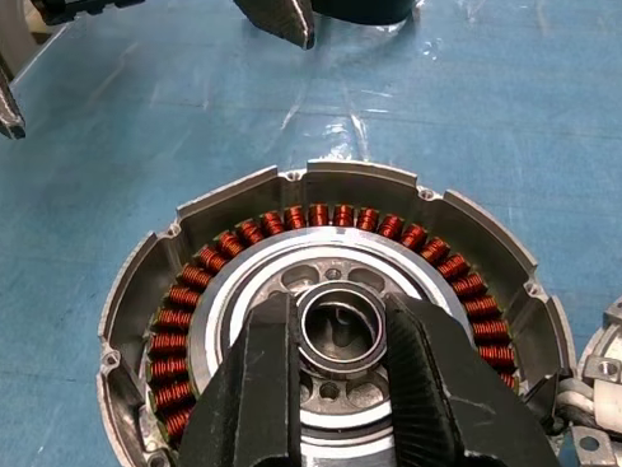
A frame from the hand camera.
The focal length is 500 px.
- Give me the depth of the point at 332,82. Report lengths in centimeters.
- 21.9cm or so.
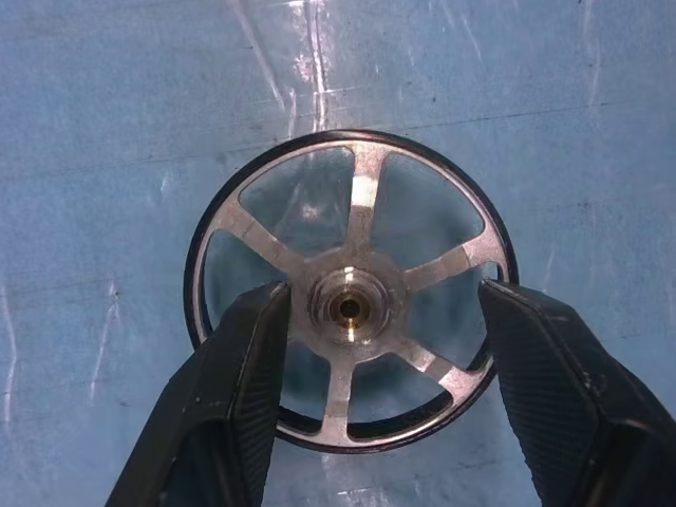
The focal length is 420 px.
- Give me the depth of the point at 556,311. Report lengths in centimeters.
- 7.8cm or so.
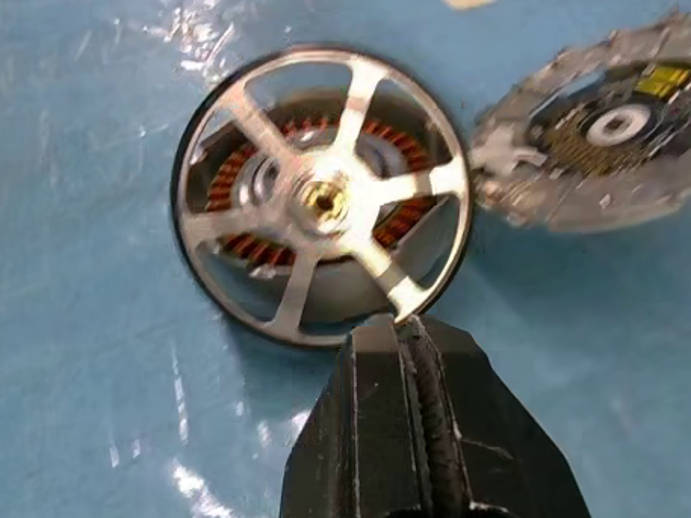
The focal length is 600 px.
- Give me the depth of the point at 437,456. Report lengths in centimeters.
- 6.7cm or so.
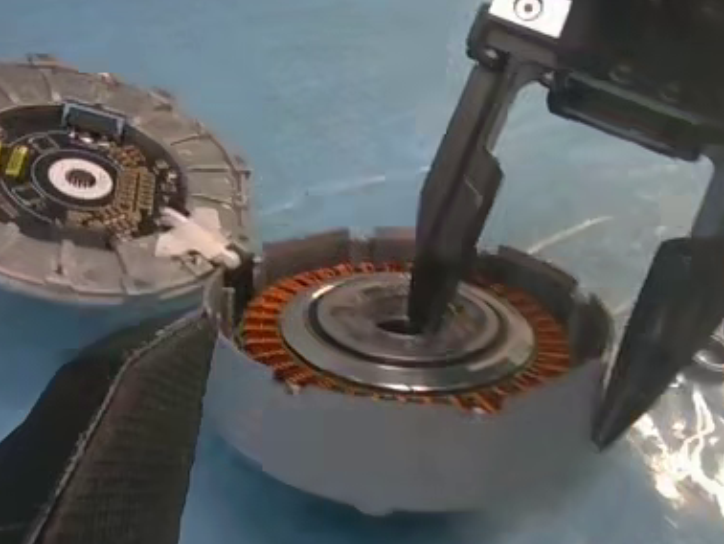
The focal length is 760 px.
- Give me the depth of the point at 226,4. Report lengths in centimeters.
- 41.4cm or so.
